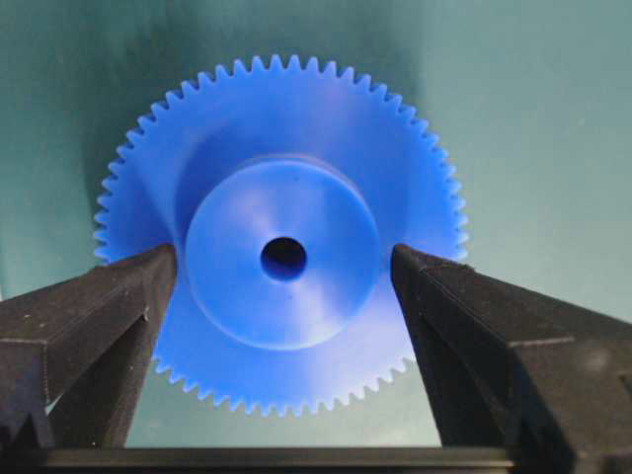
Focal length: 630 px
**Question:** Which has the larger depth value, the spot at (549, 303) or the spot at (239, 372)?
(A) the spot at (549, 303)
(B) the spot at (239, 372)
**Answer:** B

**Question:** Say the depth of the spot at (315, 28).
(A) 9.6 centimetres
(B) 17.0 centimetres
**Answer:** B

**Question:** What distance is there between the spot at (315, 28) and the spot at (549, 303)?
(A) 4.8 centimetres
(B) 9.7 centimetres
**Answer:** B

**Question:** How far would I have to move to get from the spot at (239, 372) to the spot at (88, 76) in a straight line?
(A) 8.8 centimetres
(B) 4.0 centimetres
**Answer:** A

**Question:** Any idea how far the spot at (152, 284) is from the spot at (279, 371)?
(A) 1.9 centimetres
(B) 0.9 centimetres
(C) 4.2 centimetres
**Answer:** C

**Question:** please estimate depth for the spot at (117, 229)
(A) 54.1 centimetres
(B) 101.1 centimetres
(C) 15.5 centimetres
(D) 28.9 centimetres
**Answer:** C

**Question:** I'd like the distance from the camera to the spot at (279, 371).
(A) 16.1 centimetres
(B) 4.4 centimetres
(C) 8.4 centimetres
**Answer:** A

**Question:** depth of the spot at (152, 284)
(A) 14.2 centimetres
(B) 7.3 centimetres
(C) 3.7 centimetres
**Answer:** A

